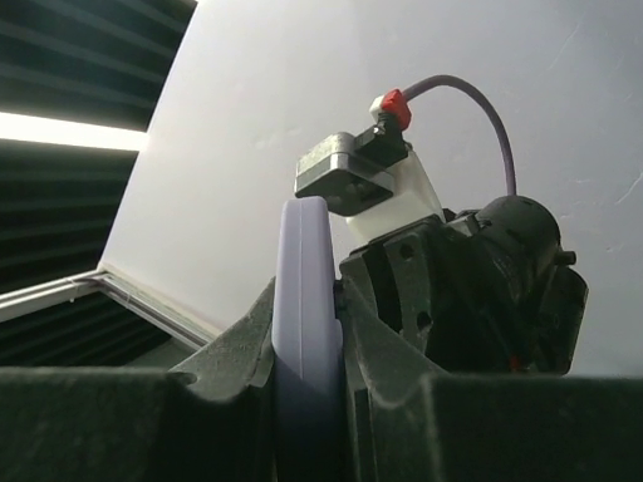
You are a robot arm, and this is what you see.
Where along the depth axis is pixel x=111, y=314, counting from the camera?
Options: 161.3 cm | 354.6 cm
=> 354.6 cm
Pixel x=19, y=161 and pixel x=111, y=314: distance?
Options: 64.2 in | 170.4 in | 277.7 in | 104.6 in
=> 64.2 in
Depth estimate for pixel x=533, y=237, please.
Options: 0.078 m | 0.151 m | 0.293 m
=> 0.293 m
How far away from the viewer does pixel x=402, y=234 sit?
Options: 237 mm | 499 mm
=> 237 mm
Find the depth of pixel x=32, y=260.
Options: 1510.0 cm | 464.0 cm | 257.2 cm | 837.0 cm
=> 257.2 cm
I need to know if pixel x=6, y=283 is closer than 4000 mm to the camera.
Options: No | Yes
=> Yes
